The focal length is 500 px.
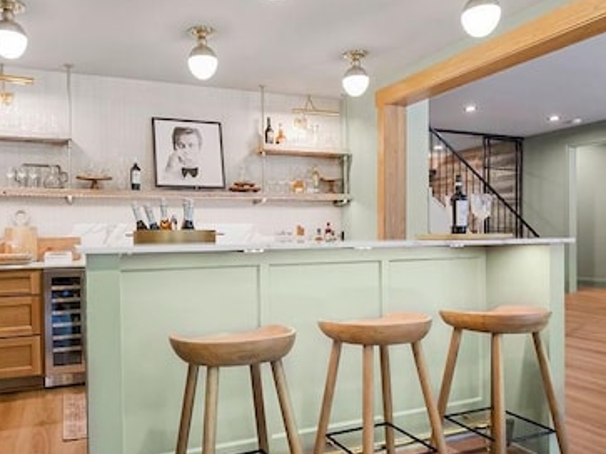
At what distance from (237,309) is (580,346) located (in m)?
4.05

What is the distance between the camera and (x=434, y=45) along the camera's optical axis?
4085 millimetres

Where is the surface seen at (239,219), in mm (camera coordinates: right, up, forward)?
(-655, 71, 5033)

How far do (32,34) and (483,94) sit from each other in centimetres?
521

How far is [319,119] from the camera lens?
214 inches

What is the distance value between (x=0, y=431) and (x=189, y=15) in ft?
9.35

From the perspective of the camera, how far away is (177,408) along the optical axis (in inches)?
81.3

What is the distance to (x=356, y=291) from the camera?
2.45 meters

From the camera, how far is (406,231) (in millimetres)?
4891

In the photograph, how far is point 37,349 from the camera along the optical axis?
11.4 feet

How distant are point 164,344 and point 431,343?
4.55 ft

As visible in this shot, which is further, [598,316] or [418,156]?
[598,316]

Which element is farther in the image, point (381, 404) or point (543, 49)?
point (543, 49)

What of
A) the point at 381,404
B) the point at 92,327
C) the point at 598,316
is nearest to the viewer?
the point at 92,327

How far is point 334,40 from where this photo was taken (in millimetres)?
3867

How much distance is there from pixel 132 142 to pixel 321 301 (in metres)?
2.96

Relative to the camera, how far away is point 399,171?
4.88 meters

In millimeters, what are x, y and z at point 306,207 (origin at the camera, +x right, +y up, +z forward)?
(16, 198, 5365)

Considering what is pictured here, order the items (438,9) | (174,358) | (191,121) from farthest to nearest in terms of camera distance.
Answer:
(191,121)
(438,9)
(174,358)

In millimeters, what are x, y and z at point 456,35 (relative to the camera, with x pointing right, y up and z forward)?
(1121, 1414, 3901)

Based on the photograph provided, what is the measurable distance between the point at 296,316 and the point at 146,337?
27.0 inches

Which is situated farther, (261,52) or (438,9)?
(261,52)

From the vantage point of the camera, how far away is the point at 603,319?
20.9 ft
